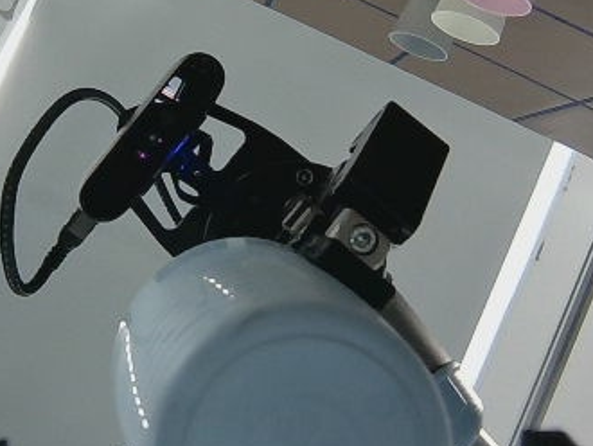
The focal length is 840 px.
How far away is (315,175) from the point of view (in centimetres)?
33.7

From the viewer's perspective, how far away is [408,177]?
0.911 feet

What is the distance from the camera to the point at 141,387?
0.176 m

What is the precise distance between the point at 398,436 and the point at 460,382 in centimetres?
31.8

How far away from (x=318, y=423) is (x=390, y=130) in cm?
14.3

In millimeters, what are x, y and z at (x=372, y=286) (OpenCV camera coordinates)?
(19, 16, 222)

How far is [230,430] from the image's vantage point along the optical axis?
0.160 meters

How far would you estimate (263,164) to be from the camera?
1.139 feet

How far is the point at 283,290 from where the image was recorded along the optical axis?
17.1 cm

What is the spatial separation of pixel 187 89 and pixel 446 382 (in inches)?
8.87

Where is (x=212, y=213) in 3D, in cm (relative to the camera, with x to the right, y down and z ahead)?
(-3.4, -0.4, 34.0)

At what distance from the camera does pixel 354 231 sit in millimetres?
249

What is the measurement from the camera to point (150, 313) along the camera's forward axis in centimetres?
20.5

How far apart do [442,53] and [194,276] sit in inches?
35.09

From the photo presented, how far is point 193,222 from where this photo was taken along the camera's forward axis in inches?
14.19

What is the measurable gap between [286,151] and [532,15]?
0.775m

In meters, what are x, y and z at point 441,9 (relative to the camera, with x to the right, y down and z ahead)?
(0.156, -0.230, 0.911)
